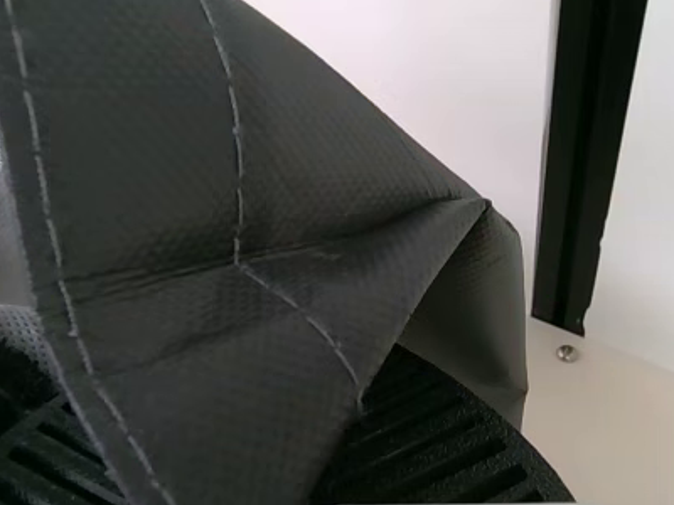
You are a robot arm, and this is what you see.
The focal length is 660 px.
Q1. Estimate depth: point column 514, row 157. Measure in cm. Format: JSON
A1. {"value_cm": 40.1}

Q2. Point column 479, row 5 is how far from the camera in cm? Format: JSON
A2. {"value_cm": 35.2}

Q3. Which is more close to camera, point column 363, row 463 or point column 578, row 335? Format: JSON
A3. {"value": "point column 363, row 463"}

